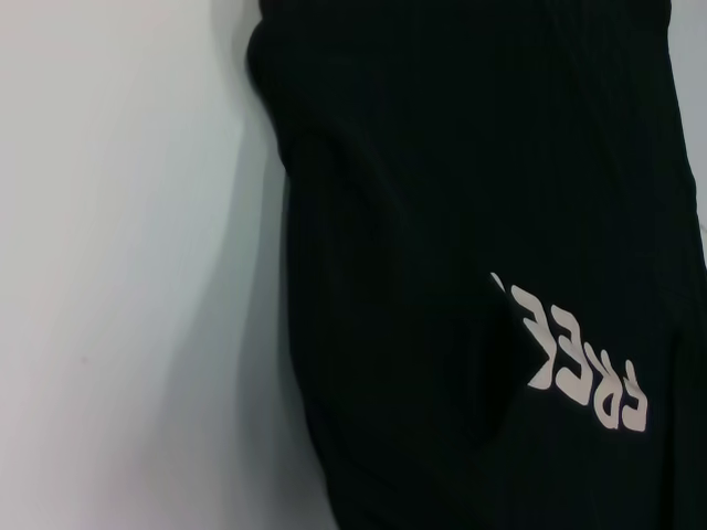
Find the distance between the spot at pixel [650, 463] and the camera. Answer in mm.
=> The spot at pixel [650, 463] sits about 416mm away.
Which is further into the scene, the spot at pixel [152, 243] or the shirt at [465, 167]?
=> I think the shirt at [465, 167].
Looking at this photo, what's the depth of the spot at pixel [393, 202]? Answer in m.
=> I'd estimate 0.262m.
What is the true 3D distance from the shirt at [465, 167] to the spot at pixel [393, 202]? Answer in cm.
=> Best guess: 10.3cm.
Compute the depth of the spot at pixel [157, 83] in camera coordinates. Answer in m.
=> It's about 0.222m away.
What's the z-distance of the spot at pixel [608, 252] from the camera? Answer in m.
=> I'd say 0.460m.
